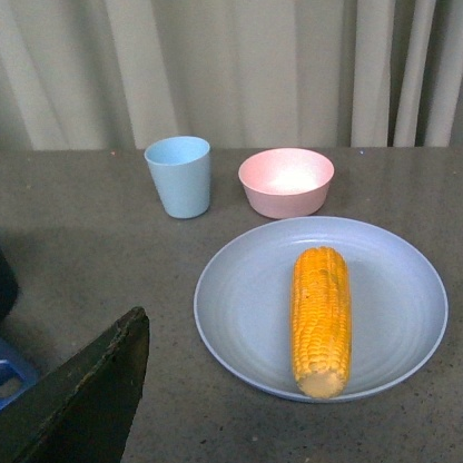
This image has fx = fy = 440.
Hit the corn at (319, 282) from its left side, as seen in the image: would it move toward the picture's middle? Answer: No.
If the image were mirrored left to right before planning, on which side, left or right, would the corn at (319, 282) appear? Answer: Left.
